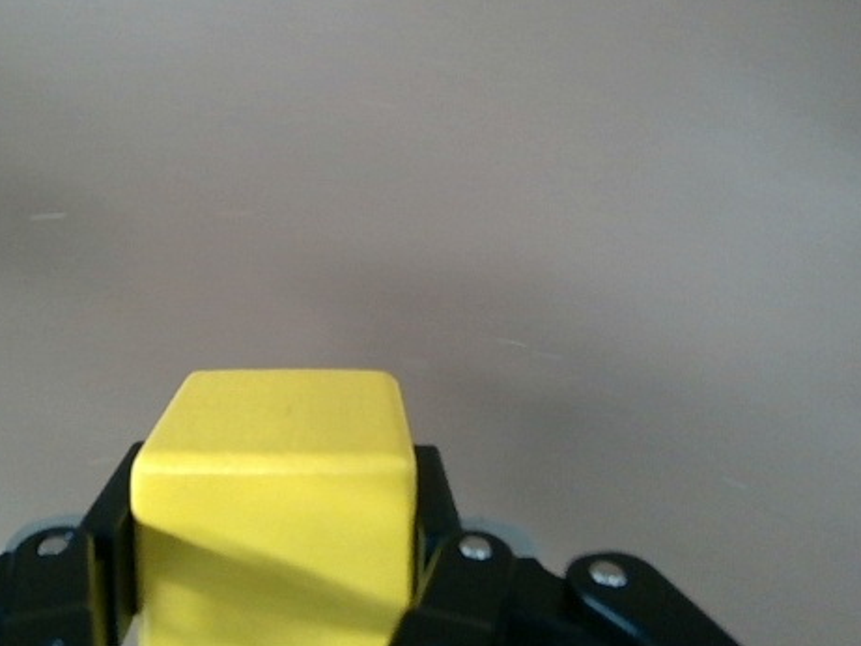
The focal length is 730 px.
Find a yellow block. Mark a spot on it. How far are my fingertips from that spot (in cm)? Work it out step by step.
Where the fingertips would meet: pixel (289, 484), depth ≈ 16.4 cm
Yellow block: pixel (271, 480), depth ≈ 12.5 cm
Forward = object depth − fingertip depth = 12.5 − 16.4 = -3.9 cm
Right of the fingertips ≈ -0.1 cm
Down from the fingertips ≈ -1.5 cm
Distance = √(forward² + right² + down²) = √((-3.9)² + (-0.1)² + (-1.5)²) = 4.2 cm
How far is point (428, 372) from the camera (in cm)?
40.2
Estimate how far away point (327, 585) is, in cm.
12.9
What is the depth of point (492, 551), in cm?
11.2
